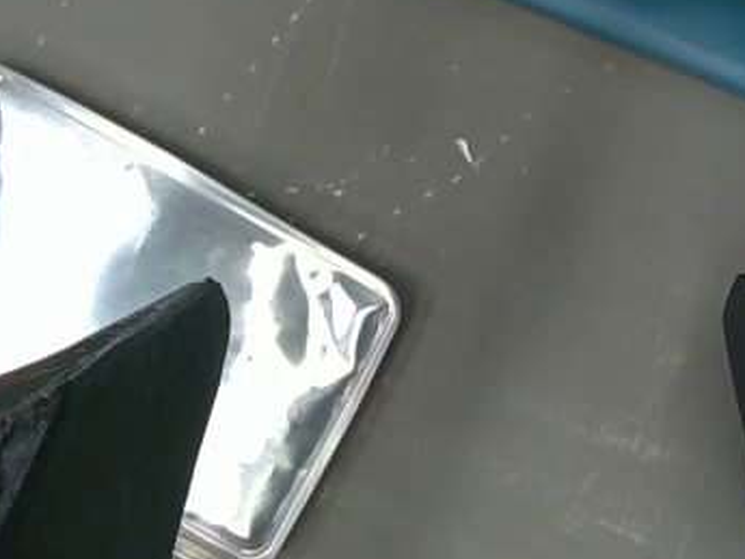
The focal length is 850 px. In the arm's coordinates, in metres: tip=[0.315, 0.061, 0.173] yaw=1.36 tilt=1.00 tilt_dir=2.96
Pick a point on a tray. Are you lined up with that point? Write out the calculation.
Tray: pixel (24, 221)
Going straight down, the gripper lands at: (497, 295)
Offset right in the picture ≈ -0.177 m
Offset up in the picture ≈ 0.025 m
Picture right, in the arm's axes = (cos(yaw), sin(yaw)) = (cos(1.36), sin(1.36)) = (0.209, 0.978)
Picture up, in the arm's axes = (-sin(yaw), cos(yaw)) = (-0.978, 0.209)
Move = offset right · picture right + offset up · picture up = -0.177 · (0.209, 0.978) + 0.025 · (-0.978, 0.209) = (-0.061, -0.168) m
New position = tip + move = (0.315, 0.061) + (-0.061, -0.168) = (0.254, -0.107) m
Distance to move = √((-0.061)² + (-0.168)²) = 0.179 m
Lined up (within 0.02 m)? 0.179 ≥ 0.02, so no
